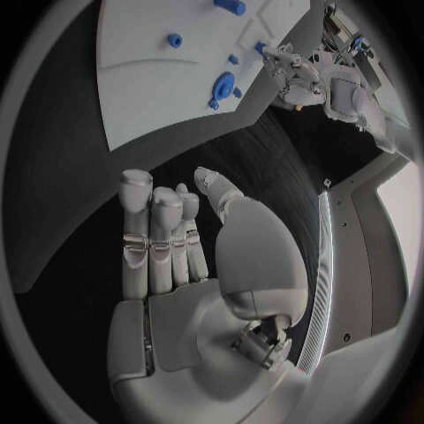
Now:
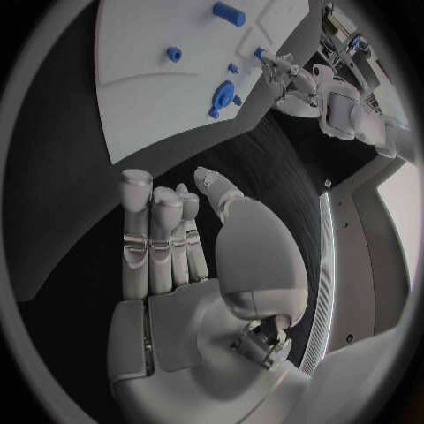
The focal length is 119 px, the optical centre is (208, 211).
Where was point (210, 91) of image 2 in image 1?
[210, 81]
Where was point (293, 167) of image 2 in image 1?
[293, 165]
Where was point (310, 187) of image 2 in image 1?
[310, 186]
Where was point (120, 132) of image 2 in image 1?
[119, 118]
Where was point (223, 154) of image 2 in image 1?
[222, 149]
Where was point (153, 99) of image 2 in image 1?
[153, 85]
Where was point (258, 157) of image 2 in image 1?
[258, 154]
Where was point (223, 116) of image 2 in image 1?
[222, 107]
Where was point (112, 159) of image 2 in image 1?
[110, 146]
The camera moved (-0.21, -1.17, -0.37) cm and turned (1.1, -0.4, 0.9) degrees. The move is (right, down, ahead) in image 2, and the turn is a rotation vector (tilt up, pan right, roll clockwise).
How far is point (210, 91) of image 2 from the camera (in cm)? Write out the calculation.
Match in image 1: (210, 81)
Lens distortion: small
With the camera's turn undone = (210, 81) rotated by (-1.1, 0.4, -0.9) degrees = (209, 86)
Parallax in y = 86 - 91 = -5 px, too small to triangulate
Depth: about 19.0 cm
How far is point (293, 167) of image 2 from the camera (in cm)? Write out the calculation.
Match in image 1: (293, 165)
Lens distortion: too large to triangulate
Depth: about 172.1 cm
